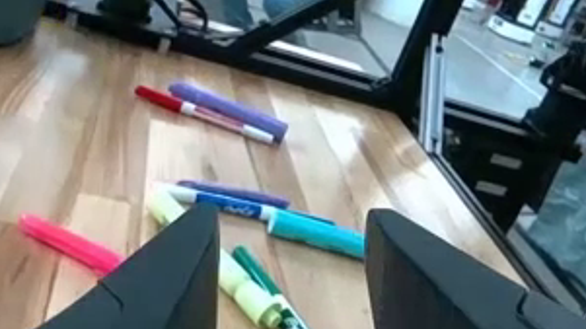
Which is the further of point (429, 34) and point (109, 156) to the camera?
point (429, 34)

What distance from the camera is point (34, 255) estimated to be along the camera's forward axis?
350mm

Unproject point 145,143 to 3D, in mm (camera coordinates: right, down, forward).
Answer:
(-123, -18, 513)

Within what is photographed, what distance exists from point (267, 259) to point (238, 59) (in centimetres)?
39.5

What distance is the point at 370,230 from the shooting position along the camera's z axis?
0.108 m

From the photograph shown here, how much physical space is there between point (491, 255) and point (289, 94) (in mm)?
304

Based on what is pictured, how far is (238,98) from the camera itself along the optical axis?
68.1 centimetres

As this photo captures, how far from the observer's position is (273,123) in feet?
1.993

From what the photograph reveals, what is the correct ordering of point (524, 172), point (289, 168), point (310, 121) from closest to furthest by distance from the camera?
point (289, 168), point (310, 121), point (524, 172)

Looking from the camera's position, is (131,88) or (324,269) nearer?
(324,269)

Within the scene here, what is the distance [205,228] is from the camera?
9.5cm

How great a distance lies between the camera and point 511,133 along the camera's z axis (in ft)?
2.770

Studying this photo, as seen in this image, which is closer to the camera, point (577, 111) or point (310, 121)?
point (310, 121)

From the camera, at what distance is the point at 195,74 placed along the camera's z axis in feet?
2.289

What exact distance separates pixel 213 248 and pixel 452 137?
77.3cm

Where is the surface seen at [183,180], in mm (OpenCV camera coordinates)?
(-85, 12, 483)

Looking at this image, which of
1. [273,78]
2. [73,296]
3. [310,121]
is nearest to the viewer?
[73,296]

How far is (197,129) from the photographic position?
1.876ft

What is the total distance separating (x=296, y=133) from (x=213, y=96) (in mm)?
96

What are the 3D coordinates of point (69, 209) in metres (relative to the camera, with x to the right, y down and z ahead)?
(-0.145, 0.029, 0.399)

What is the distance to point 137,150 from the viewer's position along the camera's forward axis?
49.6 cm

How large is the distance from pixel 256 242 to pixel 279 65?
384 mm

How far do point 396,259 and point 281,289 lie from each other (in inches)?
12.52
